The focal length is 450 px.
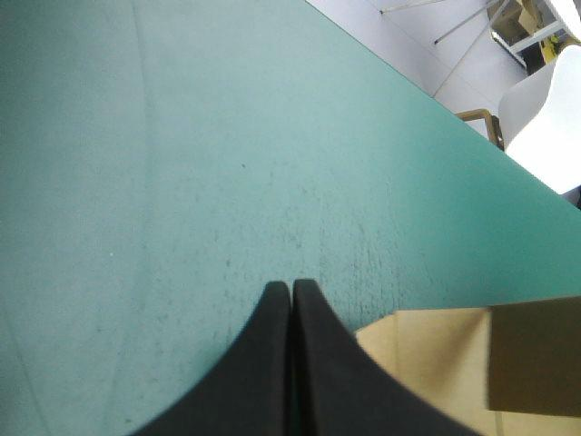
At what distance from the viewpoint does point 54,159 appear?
0.877 ft

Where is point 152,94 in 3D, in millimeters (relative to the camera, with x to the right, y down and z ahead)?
(-99, -74, 330)

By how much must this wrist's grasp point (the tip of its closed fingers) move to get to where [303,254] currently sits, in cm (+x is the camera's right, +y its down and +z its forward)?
(1.2, 1.8, 25.5)

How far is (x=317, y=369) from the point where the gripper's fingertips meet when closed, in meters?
0.04

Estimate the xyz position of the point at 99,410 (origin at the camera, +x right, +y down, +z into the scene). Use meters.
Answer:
(-0.098, 0.113, 0.238)

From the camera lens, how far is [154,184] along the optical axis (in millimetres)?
305

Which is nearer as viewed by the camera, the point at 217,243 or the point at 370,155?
the point at 217,243

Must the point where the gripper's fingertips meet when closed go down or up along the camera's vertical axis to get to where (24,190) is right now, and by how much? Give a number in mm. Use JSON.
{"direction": "up", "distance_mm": 34}

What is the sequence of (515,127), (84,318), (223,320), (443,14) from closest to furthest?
(84,318) < (223,320) < (515,127) < (443,14)

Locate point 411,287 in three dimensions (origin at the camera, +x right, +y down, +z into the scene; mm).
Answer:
(127, 94, 460)

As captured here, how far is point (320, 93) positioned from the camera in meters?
0.47

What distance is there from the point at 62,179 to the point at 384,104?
399 mm

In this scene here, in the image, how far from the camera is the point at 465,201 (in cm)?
61.0

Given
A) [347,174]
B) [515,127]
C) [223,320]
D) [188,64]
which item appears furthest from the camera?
[515,127]

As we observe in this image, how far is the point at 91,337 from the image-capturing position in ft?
0.81

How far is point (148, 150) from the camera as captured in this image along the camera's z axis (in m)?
0.31

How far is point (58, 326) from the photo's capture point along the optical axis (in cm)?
23.9

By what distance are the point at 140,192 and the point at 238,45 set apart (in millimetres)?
185

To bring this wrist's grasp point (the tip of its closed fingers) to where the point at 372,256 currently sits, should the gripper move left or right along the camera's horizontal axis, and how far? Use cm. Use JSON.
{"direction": "right", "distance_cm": 8.1}

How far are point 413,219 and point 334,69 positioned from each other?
19.2cm

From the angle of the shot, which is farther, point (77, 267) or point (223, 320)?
point (223, 320)

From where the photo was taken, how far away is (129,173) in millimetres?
296

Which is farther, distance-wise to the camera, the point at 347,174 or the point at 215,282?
the point at 347,174

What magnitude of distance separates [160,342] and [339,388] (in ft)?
0.74

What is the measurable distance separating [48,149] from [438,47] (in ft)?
9.63

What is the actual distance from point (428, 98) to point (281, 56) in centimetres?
28.7

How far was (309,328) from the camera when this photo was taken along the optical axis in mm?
91
